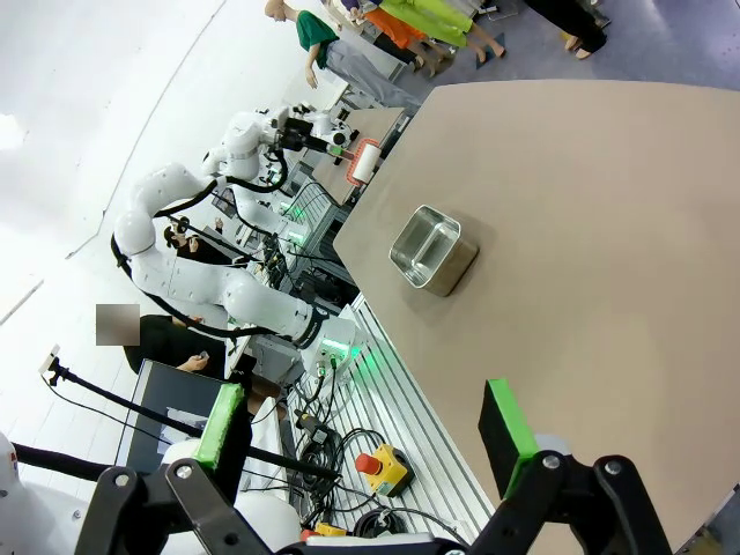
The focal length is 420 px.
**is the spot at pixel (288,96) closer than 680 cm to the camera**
yes

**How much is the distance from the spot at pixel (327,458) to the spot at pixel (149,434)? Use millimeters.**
538

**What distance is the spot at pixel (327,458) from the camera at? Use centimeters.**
101.3

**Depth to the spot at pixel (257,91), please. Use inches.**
155.3

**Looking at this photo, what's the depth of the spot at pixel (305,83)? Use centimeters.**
400.9

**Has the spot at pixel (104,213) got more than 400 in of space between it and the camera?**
no

